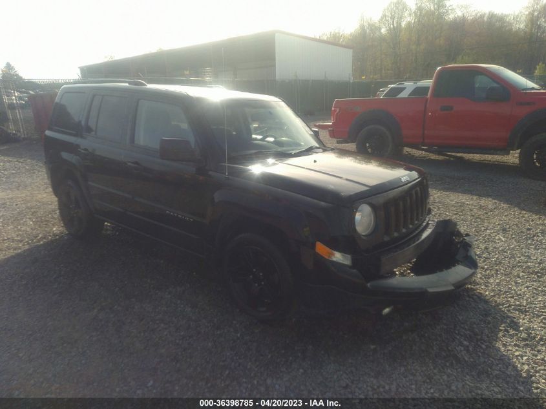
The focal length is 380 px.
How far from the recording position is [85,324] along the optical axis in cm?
314

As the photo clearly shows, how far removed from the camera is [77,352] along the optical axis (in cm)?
279

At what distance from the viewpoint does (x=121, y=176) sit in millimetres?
3977

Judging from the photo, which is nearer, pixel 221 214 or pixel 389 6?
pixel 221 214

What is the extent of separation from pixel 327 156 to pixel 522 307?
213 centimetres

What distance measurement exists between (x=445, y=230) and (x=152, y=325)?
259 centimetres

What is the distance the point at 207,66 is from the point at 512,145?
34435 mm

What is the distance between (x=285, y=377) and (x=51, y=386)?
1.52 metres

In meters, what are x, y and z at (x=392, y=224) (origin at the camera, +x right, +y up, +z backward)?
(0.89, -0.15, -2.83)

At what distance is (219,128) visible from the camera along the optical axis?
340 cm

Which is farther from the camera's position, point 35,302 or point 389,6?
point 389,6

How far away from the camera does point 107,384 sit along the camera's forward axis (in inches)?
97.2

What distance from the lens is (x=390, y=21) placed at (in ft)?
194

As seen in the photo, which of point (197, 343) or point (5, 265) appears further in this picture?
point (5, 265)

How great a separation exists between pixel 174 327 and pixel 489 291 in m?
2.83

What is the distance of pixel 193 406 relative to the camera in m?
2.31

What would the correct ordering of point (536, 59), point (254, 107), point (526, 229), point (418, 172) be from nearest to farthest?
point (418, 172), point (254, 107), point (526, 229), point (536, 59)

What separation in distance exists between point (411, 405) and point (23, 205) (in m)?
6.78

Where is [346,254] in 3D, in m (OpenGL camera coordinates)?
(0.49, -0.33, -2.56)

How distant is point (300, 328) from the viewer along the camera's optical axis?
3.04 m

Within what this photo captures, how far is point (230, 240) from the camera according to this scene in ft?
10.3

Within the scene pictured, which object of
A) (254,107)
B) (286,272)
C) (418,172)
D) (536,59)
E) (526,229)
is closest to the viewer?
(286,272)

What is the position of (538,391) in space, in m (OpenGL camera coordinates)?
(1.65, -1.16, -2.37)
